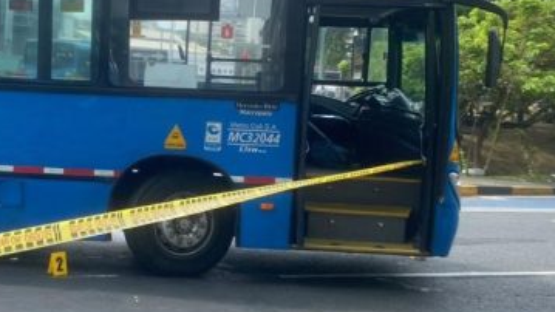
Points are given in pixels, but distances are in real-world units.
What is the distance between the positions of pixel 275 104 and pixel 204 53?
770mm

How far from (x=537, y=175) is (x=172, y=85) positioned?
1879cm

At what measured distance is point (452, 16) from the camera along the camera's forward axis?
8.61 m

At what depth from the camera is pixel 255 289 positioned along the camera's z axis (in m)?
8.40

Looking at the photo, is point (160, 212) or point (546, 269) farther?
point (546, 269)

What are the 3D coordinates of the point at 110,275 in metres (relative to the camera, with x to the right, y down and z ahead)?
(-1.50, 1.08, 8.47)

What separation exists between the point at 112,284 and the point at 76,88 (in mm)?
1785

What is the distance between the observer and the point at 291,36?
8.44 m

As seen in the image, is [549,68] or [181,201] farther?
[549,68]

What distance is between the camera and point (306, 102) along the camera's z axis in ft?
27.7

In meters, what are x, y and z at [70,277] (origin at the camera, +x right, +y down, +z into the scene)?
(-1.83, 1.08, 8.31)

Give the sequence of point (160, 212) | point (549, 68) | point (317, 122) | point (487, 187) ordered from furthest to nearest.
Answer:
point (549, 68), point (487, 187), point (317, 122), point (160, 212)

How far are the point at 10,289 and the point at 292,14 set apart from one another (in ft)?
11.1

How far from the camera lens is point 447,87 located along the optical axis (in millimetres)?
8635

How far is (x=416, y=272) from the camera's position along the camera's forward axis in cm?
981

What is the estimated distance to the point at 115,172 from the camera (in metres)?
8.46

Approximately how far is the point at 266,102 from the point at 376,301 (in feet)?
6.42

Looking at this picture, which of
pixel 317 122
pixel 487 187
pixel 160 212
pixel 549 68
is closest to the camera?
pixel 160 212

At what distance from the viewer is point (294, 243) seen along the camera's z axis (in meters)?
8.54

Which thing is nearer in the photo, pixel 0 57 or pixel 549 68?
pixel 0 57

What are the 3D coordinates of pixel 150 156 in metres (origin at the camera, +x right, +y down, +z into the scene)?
(-1.12, 0.01, 8.44)

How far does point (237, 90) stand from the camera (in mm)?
8438

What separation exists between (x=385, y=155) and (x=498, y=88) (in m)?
15.1
